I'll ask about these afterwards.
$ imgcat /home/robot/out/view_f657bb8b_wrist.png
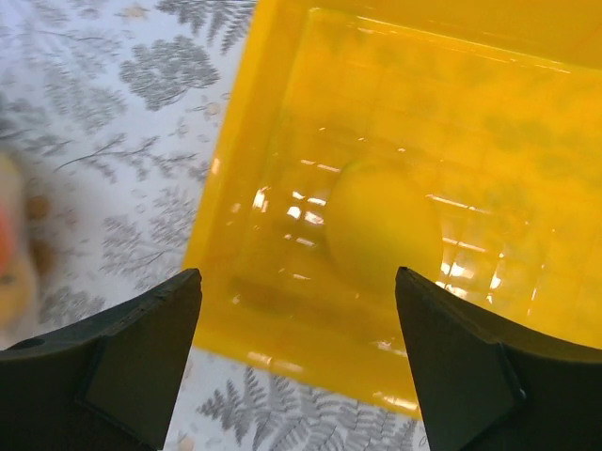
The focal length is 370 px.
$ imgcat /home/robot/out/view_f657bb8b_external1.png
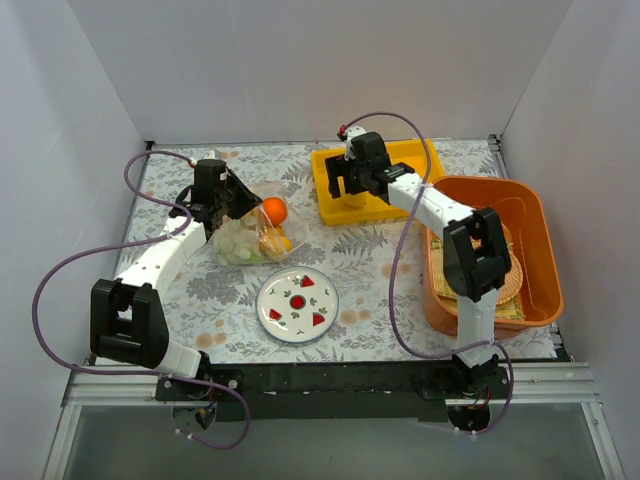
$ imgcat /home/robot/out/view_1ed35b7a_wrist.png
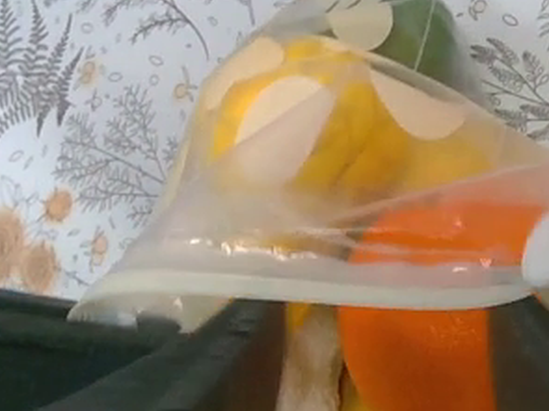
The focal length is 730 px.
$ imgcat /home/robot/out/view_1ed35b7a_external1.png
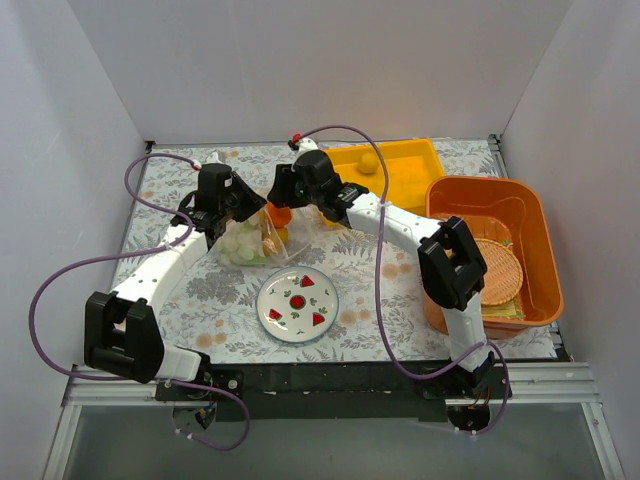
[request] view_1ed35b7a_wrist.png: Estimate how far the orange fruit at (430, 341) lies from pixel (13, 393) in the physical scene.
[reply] 0.081 metres
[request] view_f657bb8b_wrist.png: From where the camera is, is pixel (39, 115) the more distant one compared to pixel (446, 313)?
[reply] yes
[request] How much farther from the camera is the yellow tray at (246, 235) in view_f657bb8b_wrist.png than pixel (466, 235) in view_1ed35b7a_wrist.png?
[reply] 0.115 metres
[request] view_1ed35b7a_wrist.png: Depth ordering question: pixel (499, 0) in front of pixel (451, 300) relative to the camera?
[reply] no
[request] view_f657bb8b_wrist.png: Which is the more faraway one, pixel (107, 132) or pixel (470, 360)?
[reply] pixel (107, 132)
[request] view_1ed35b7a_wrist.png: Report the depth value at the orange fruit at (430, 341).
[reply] 0.156 metres
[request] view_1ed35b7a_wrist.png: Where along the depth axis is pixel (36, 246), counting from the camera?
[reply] 0.461 metres
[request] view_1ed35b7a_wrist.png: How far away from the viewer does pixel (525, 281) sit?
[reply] 0.134 metres
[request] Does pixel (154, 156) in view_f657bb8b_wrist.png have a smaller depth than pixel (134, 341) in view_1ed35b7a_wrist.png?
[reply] no
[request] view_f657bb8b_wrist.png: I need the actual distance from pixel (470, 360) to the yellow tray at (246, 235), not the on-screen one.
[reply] 0.194 metres
